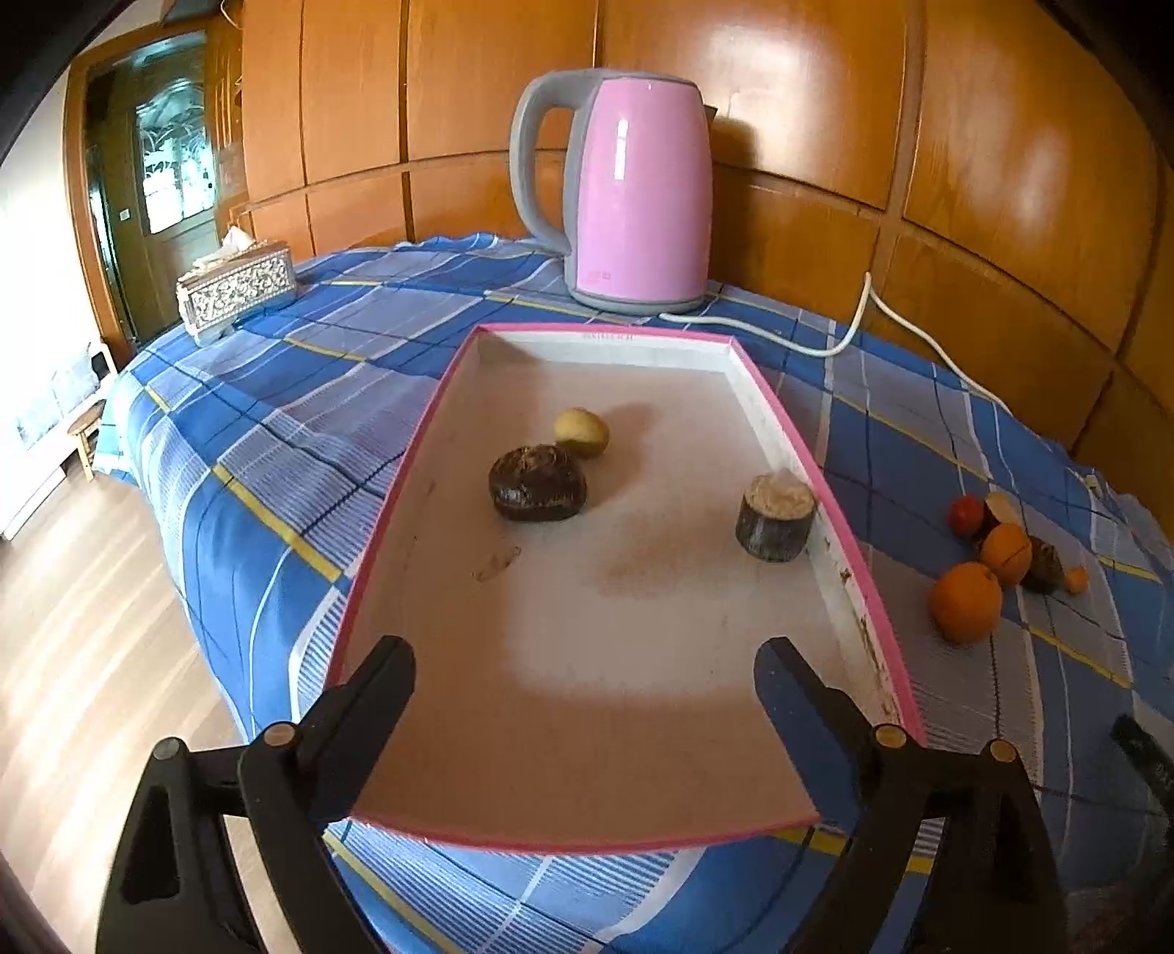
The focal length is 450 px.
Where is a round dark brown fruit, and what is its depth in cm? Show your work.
Pixel: (536, 481)
Edges: (489, 486), (585, 480)
Size in the image = √((585 - 489)² + (486 - 480)²) = 96 px
Actual size ≈ 4.2 cm
Depth = focal length · actual size / size in the image = 450 · 4.2 / 96 = 19.7 cm
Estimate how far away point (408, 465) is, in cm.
19.1
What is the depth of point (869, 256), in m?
0.39
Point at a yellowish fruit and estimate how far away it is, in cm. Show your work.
Pixel: (580, 432)
Edges: (555, 419), (607, 445)
Size in the image = √((607 - 555)² + (445 - 419)²) = 58 px
Actual size ≈ 3.0 cm
Depth = focal length · actual size / size in the image = 450 · 3.0 / 58 = 23.3 cm
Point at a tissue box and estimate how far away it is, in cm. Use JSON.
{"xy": [254, 279], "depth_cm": 42.9}
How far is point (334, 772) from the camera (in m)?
0.06
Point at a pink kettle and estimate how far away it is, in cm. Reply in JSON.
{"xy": [637, 180], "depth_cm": 31.2}
